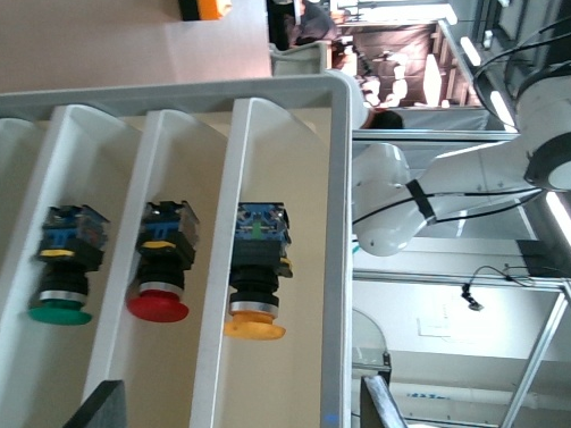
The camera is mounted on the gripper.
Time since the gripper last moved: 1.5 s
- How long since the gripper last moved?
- The gripper last moved 1.5 s ago.
- How far off is the spot at (171,74) from whoever took this picture? Report lengths in centimetres. Return JSON.
- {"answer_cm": 68.1}
- Between the red button at (162,267) and the spot at (322,305), which is nearer the lens? Return JSON.
- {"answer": "spot at (322,305)"}
- How far is the green button at (66,267) from me, looking through this camera? Report lengths in centimetres. Return JSON.
- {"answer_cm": 28.8}
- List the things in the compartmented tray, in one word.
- Buttons
- Could you estimate how far the spot at (51,251) is from the camera? Report lengths in centimetres. Return JSON.
- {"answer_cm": 27.9}
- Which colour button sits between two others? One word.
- Red
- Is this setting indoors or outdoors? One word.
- Indoors
